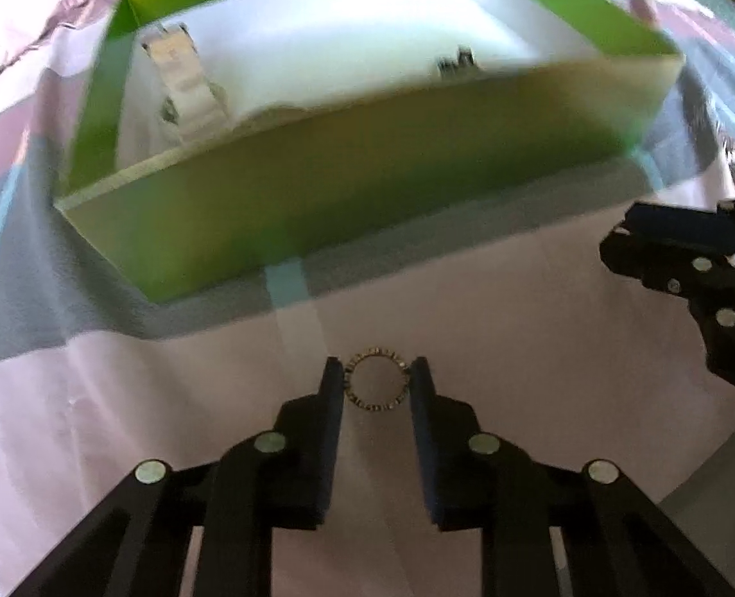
Depth to the patchwork sheet at x=54, y=439, please.
Answer:
around 4.8 in
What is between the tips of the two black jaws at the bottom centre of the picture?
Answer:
A small beaded-looking ring
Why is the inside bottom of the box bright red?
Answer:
The inside bottom of the box isn't red; it is white.
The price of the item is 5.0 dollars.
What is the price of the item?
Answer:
5.0 dollars
Measure the straight-line distance from the open green box at x=349, y=194 to the patchwork sheet at x=54, y=439.
Answer:
around 6.5 in
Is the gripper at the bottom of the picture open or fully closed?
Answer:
It is partly open, with a gap between its two jaws.
